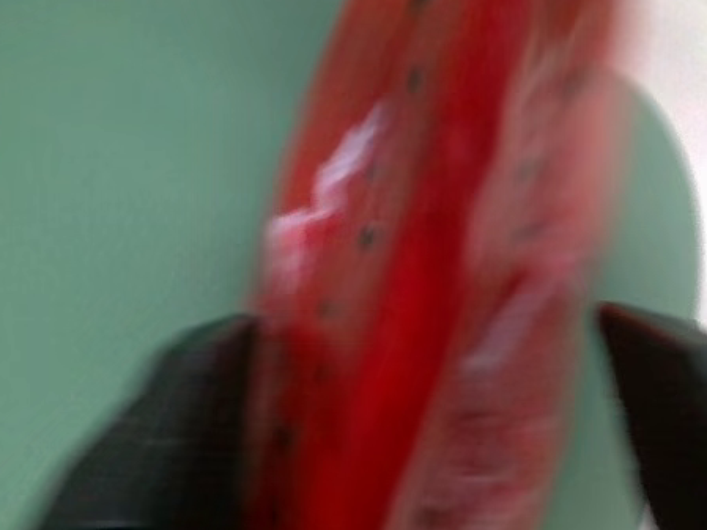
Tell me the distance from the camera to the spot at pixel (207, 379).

77mm

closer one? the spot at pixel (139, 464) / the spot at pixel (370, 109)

the spot at pixel (139, 464)

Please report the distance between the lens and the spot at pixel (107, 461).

65mm

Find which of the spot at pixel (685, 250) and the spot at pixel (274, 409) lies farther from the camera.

the spot at pixel (685, 250)

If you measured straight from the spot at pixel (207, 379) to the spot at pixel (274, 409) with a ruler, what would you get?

21mm

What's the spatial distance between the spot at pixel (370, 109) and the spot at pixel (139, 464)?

70mm

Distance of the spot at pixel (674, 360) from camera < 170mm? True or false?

true

